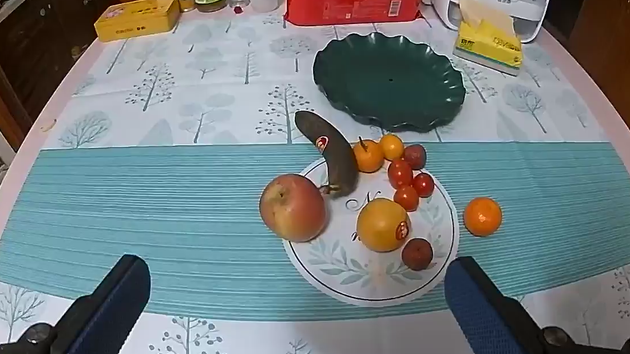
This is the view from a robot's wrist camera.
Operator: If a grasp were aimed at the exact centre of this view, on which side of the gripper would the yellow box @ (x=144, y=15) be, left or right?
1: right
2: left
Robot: 2
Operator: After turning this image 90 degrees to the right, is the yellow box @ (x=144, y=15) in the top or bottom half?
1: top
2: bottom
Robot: 1
